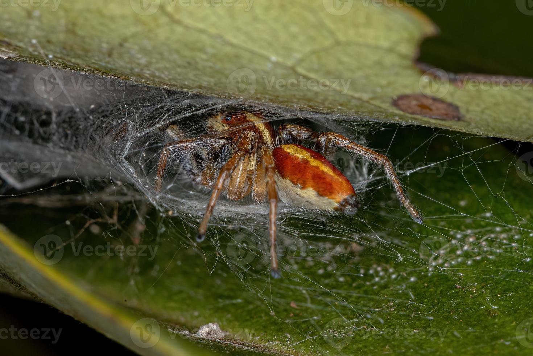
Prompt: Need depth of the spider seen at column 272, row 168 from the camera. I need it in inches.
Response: 1.1 inches

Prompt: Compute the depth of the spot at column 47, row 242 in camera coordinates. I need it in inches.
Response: 1.1 inches

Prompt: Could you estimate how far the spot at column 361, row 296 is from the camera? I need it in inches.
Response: 0.9 inches

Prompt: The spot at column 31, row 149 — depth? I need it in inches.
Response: 1.4 inches

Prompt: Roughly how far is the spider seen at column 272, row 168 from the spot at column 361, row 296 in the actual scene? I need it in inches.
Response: 0.3 inches

